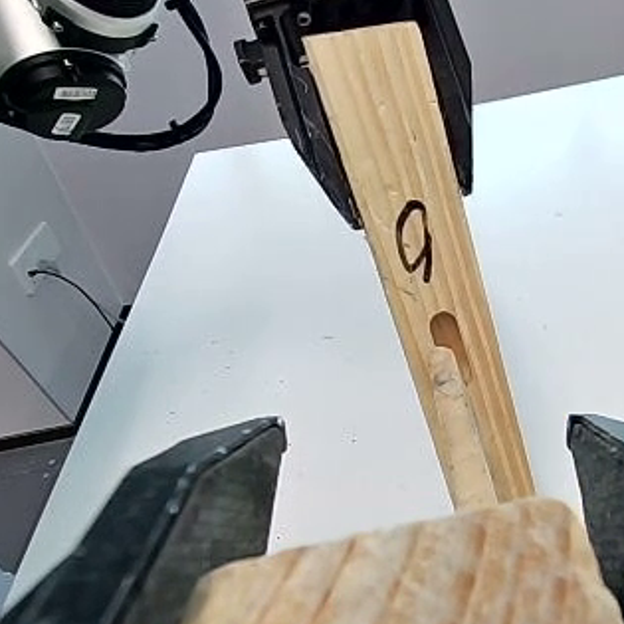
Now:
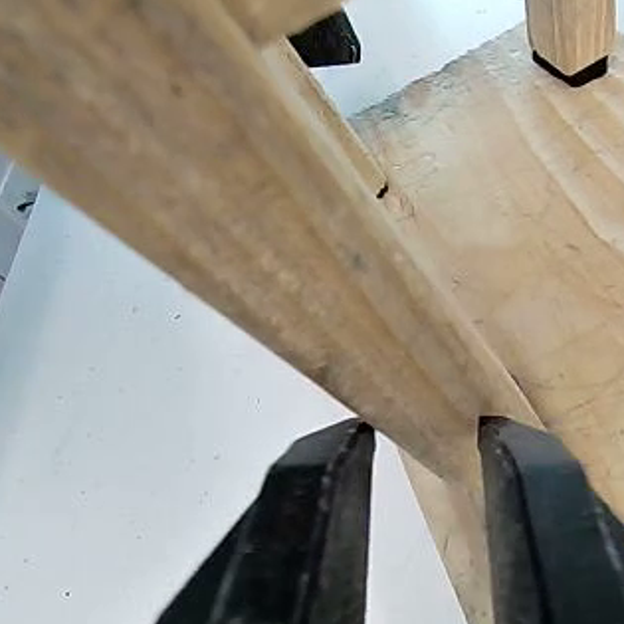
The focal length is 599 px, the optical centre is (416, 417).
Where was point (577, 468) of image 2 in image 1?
on the gripper
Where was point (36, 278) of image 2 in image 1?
[107, 442]
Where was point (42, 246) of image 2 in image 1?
[114, 412]
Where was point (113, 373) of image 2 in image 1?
hidden
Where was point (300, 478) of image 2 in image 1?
on the gripper
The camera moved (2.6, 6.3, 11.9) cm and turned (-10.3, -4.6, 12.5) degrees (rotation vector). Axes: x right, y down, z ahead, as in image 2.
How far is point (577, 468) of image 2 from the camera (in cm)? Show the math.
In image 1: it moves with the camera, so can't triangulate
Estimated depth ≈ 7.8 cm
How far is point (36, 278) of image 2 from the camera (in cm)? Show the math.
In image 1: (107, 442)
Lens distortion: small
Corrected for the turn = (107, 442) rotated by (10.3, 4.6, -12.5) degrees = (166, 395)
Disparity in x = 166 - 36 = 130 px
Pixels from centre = 166 - 416 = -250 px
Depth = (focal length * move right - pixels from centre * move ahead) / disparity = (599 * 2.6 - (-250) * 11.9) / 130 = (1557.4 - (-2975)) / 130 = 4532.4 / 130 = 34.9 cm
